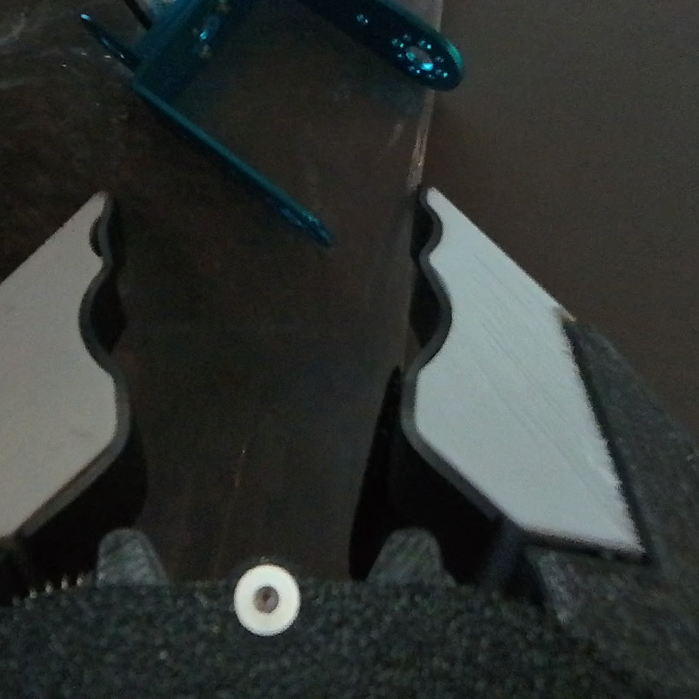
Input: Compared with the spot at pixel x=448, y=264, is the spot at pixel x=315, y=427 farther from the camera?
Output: Yes.
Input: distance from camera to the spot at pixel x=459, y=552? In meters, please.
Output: Approx. 0.077 m.
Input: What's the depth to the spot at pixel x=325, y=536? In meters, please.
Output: Approx. 0.156 m.
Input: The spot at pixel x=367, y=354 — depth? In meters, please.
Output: Approx. 0.154 m.
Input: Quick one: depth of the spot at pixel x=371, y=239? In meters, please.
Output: Approx. 0.152 m.
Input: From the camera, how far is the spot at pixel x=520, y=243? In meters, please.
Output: Approx. 0.155 m.
